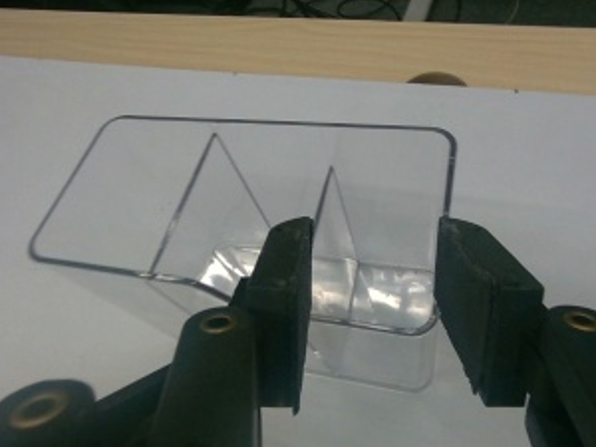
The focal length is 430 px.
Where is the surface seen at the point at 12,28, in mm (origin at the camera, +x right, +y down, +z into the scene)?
(-307, -211, 497)

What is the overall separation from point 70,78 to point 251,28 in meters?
0.160

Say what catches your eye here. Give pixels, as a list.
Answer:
- organizer [245, 189]

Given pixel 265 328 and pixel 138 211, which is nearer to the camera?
pixel 265 328

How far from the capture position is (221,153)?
16.5cm

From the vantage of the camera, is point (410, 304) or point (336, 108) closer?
point (410, 304)

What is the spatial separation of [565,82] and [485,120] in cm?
8.4

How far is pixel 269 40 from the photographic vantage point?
1.263ft

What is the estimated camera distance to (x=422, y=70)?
322mm

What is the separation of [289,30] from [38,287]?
280 millimetres

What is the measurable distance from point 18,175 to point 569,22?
1429mm

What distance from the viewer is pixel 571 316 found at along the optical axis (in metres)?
0.066

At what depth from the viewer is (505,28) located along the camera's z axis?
32.6cm

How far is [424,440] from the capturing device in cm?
17.6

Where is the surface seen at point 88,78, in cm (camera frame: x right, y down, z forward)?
(-17.4, -12.1, 37.7)

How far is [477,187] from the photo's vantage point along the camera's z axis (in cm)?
23.1

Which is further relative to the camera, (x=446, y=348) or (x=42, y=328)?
(x=42, y=328)

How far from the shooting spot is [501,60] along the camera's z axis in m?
0.309
